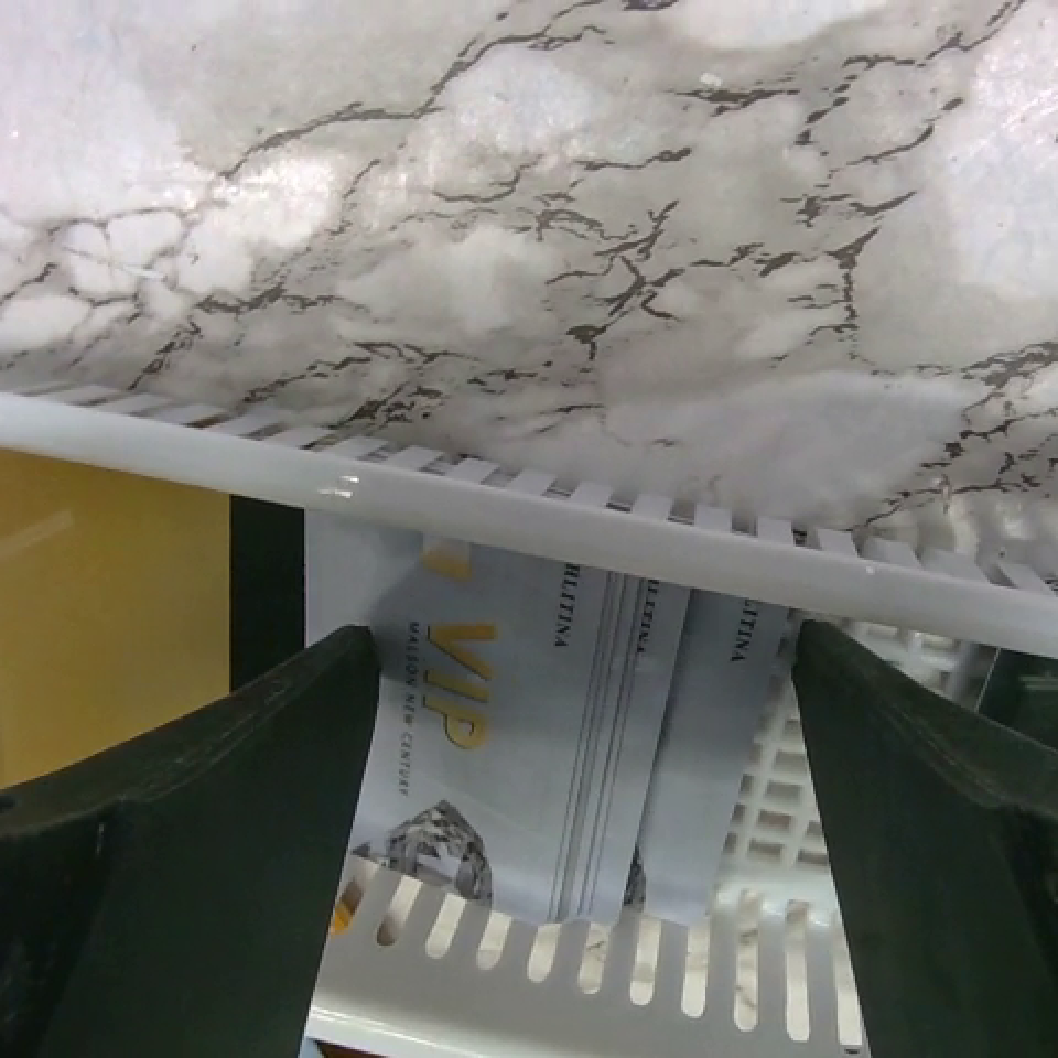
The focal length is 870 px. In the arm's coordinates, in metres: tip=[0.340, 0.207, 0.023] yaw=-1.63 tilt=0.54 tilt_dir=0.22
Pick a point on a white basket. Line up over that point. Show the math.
White basket: at (776, 981)
Going straight down, the gripper lands at: (587, 648)
Gap right in the image ≈ 0.036 m
Gap up in the image ≈ -0.066 m
Image right, in the arm's axes = (cos(yaw), sin(yaw)) = (cos(-1.63), sin(-1.63)) = (-0.059, -0.998)
Image up, in the arm's axes = (-sin(yaw), cos(yaw)) = (0.998, -0.059)
Move = gap right × image right + gap up × image up = 0.036 × (-0.059, -0.998) + (-0.066) × (0.998, -0.059) = (-0.068, -0.032) m
Goal = tip + move = (0.340, 0.207) + (-0.068, -0.032) = (0.272, 0.175) m
Length of the move = √((-0.068)² + (-0.032)²) = 0.075 m
Lined up before moving (within 0.02 m)? 0.075 ≥ 0.02, so no
